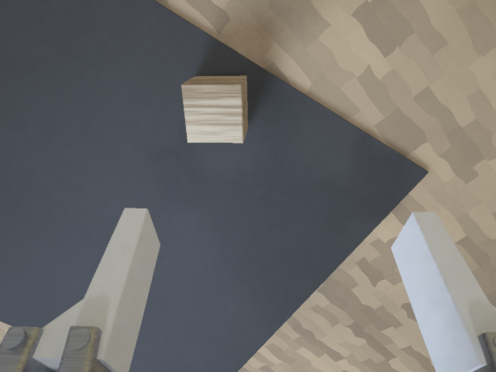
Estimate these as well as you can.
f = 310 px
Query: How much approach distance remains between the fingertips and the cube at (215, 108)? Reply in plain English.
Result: To be level with the cube at (215, 108), the gripper must still advance 6.4 cm.
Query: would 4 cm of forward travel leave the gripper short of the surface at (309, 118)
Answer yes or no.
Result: Yes.
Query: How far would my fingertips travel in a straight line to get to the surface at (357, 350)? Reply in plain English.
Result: The gap between the jaw tips and the surface at (357, 350) is about 21.0 cm.
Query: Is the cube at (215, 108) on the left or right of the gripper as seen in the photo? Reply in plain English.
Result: To grasp the cube at (215, 108), the jaws have to slide left.
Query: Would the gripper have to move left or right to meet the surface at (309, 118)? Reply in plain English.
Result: The lateral correction needed for the surface at (309, 118) is to the right.
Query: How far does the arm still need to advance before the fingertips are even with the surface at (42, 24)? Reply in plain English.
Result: In the gripper's forward direction, the gap from the tips to the surface at (42, 24) measures 10.9 cm.
